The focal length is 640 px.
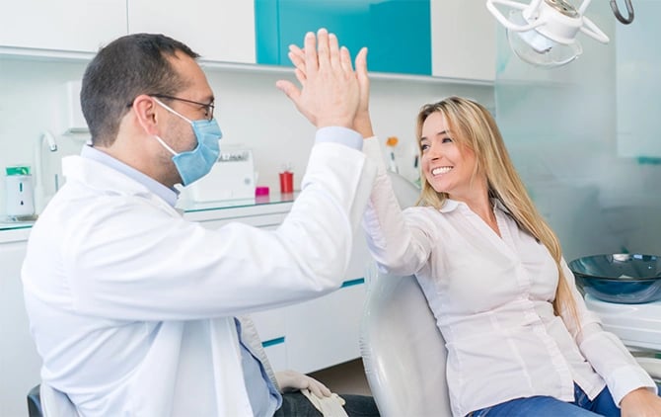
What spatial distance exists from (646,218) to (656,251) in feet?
0.34

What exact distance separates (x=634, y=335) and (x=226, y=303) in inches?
42.1

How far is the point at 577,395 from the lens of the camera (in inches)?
56.0

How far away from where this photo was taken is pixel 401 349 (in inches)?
53.7

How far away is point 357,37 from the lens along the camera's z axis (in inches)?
120

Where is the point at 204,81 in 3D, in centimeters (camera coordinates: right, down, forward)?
(-23, -23, 116)

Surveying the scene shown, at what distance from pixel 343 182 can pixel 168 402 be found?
0.44 m

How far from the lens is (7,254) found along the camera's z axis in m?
1.93

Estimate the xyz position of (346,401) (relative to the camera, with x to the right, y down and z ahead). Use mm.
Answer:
(38, 445, 1467)

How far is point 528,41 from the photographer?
1.28m

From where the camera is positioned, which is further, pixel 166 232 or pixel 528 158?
pixel 528 158

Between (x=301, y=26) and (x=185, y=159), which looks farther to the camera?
(x=301, y=26)

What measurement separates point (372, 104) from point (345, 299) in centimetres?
121

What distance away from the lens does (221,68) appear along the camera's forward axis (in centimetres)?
270

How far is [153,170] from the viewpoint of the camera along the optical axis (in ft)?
3.64

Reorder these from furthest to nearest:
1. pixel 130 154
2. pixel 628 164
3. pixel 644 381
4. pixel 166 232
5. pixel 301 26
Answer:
pixel 301 26, pixel 628 164, pixel 644 381, pixel 130 154, pixel 166 232

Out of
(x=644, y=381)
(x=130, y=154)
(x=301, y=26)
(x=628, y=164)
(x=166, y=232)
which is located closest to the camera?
(x=166, y=232)

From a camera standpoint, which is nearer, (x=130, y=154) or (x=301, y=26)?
(x=130, y=154)

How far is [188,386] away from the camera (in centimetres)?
104

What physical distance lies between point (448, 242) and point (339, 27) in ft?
5.80

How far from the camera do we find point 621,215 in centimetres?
200

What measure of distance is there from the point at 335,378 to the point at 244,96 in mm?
1433

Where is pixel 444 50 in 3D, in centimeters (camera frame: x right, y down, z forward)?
(62, -86, 346)
